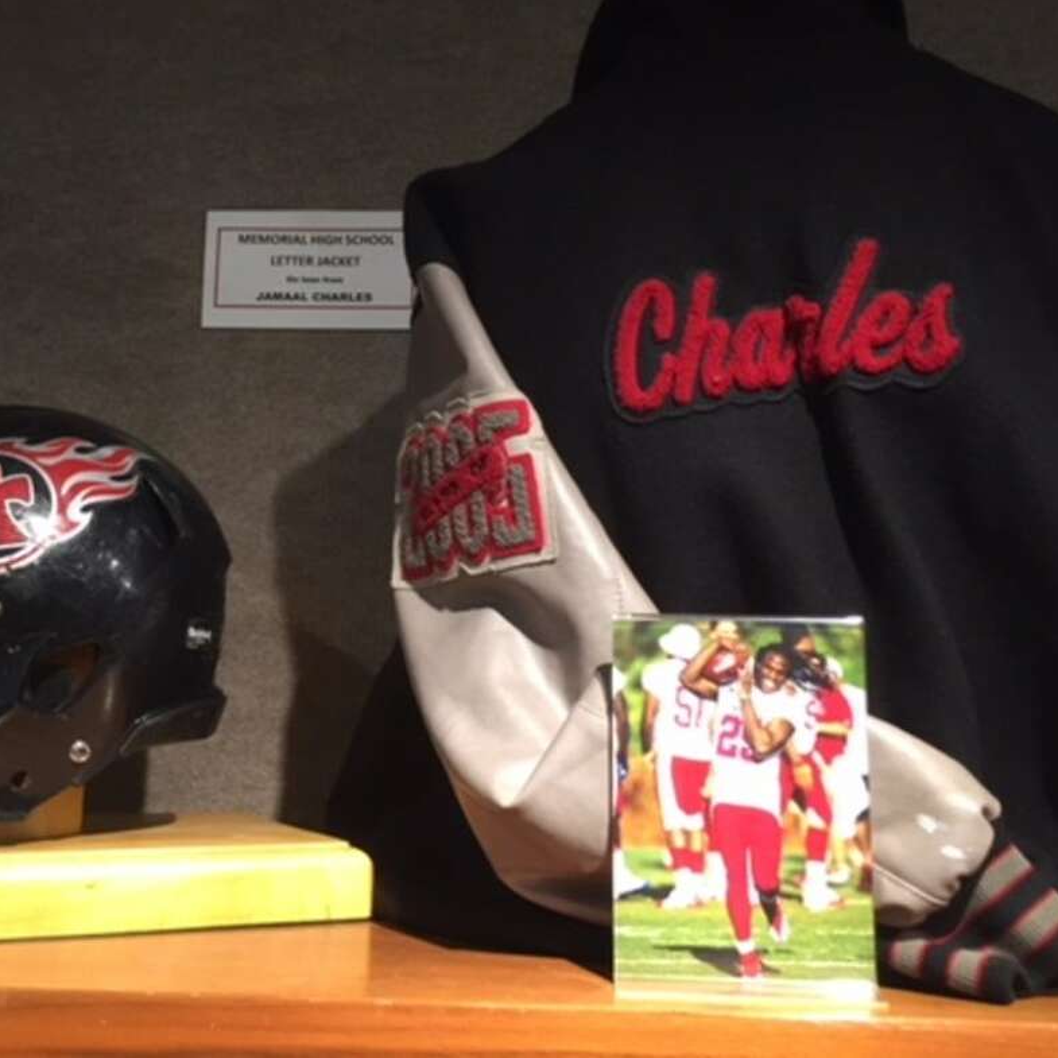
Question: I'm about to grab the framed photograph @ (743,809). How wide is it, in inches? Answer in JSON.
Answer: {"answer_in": 4.9}

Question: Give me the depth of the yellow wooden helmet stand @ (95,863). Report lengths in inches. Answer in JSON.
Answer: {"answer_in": 50.2}

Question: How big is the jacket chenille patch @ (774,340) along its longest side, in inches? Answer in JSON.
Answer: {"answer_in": 7.5}

